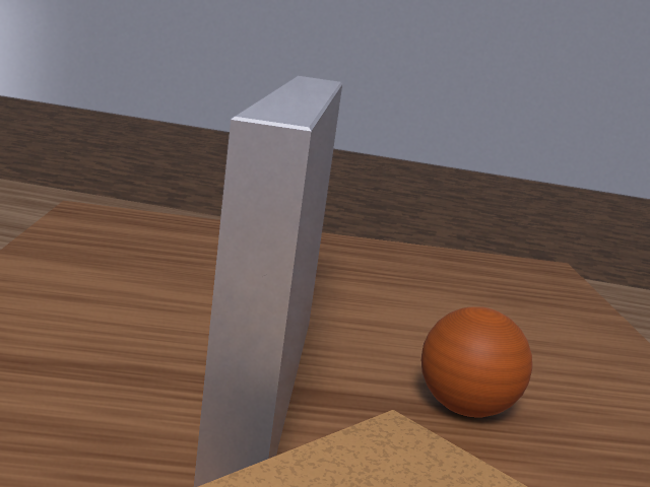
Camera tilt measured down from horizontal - 16 deg
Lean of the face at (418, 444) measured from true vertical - 90 deg
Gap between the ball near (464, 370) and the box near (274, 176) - 48 millimeters
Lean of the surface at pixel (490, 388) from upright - 1 deg
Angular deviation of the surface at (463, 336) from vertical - 42 deg
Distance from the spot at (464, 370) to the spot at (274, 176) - 126 millimeters
